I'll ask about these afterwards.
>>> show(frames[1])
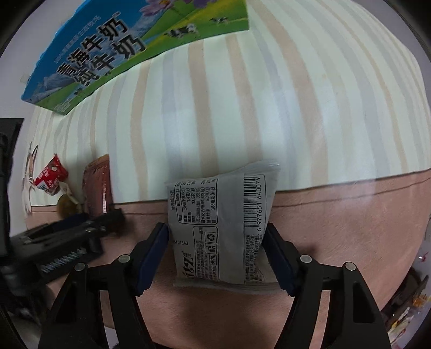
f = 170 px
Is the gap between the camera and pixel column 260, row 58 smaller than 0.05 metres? no
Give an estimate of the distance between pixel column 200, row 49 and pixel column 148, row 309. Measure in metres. 0.210
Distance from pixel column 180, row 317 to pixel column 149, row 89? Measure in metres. 0.173
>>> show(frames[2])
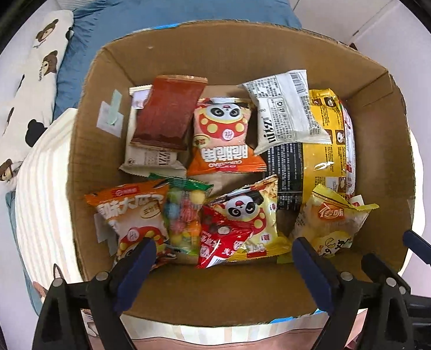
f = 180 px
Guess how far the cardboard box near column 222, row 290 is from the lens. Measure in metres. 0.146
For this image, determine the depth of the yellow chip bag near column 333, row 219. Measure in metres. 0.135
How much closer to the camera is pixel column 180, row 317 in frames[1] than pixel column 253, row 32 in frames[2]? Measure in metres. 0.033
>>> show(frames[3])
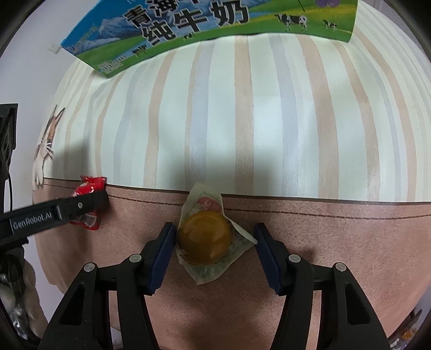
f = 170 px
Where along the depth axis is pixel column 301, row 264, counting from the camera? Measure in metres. 0.063
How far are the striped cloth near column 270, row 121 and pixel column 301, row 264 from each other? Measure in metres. 0.095
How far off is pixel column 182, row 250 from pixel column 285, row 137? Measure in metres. 0.103
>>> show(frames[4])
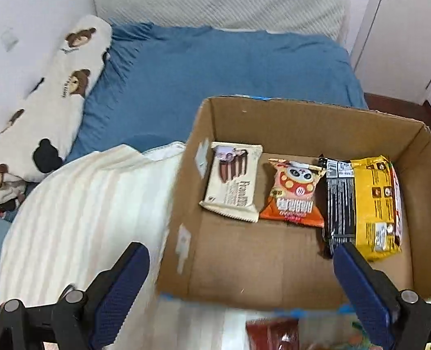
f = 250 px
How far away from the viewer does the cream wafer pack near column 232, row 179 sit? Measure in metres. 0.343
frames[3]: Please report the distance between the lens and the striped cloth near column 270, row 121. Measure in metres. 0.111
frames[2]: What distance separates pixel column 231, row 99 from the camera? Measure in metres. 0.191
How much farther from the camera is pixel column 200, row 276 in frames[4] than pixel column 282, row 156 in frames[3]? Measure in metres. 0.191
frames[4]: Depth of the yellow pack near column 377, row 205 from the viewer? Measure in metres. 0.276
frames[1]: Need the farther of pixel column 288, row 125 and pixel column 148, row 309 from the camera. pixel column 148, row 309
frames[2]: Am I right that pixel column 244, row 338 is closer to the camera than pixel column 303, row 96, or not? no
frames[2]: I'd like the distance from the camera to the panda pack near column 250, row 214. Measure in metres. 0.180
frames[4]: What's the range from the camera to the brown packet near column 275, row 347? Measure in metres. 0.243
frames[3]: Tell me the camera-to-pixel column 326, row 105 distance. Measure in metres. 0.099
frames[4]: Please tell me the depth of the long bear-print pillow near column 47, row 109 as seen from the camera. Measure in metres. 0.816
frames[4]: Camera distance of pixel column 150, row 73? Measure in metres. 1.055
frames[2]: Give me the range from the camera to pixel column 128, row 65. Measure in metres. 0.162
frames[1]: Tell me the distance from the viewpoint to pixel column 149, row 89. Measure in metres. 0.099
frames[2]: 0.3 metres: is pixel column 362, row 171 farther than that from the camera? no
